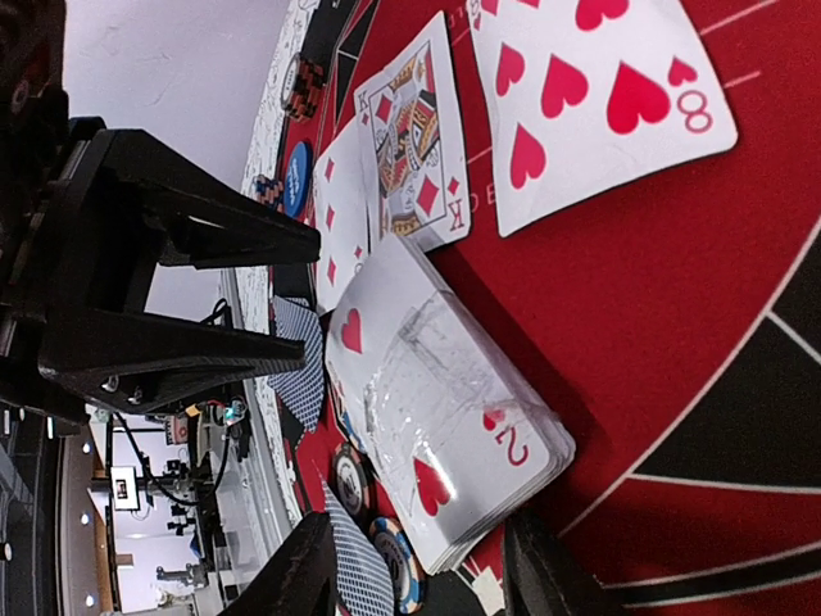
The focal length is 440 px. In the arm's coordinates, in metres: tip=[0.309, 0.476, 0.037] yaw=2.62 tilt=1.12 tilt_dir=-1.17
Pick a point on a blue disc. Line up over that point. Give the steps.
Blue disc: pixel (298, 176)
Going straight down, the gripper lands at: (434, 525)
Offset right in the picture ≈ -0.154 m
Offset up in the picture ≈ 0.154 m
Picture right, in the arm's axes = (cos(yaw), sin(yaw)) = (cos(2.62), sin(2.62)) = (-0.867, 0.498)
Picture up, in the arm's axes = (-sin(yaw), cos(yaw)) = (-0.498, -0.867)
Move = offset right · picture right + offset up · picture up = -0.154 · (-0.867, 0.498) + 0.154 · (-0.498, -0.867) = (0.057, -0.210) m
Goal = tip + move = (0.309, 0.476) + (0.057, -0.210) = (0.366, 0.266) m
Length of the move = √(0.057² + (-0.210)²) = 0.218 m
Lined up already (within 0.02 m)? 0.218 ≥ 0.02, so no
